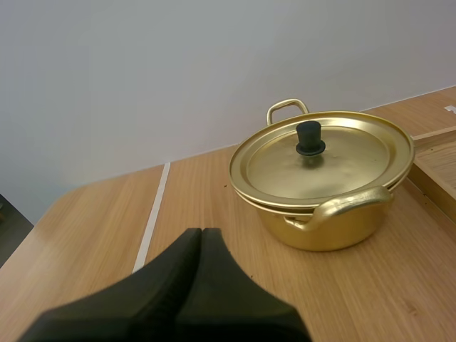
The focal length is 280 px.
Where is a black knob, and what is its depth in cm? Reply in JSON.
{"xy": [311, 145], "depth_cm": 26.0}
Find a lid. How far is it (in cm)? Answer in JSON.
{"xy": [282, 167], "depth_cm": 26.2}
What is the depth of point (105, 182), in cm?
50.9
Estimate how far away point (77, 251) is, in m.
0.360
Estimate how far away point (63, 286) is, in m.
0.313
